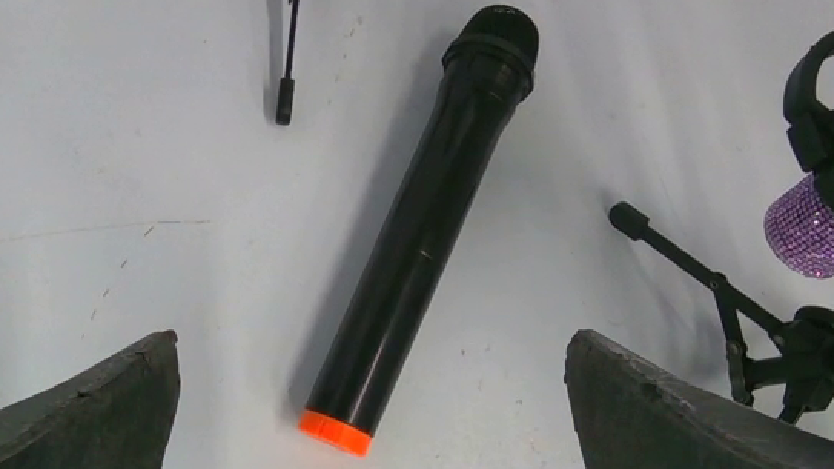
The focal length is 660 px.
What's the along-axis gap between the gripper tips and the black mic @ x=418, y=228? 0.131 metres.
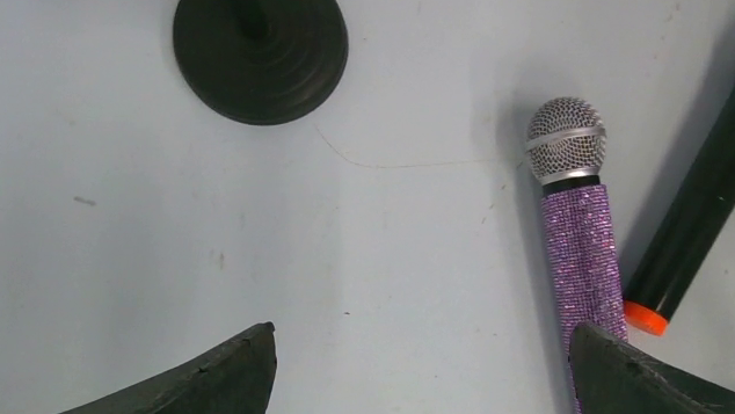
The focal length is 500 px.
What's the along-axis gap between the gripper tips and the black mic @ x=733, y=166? 0.172 metres.
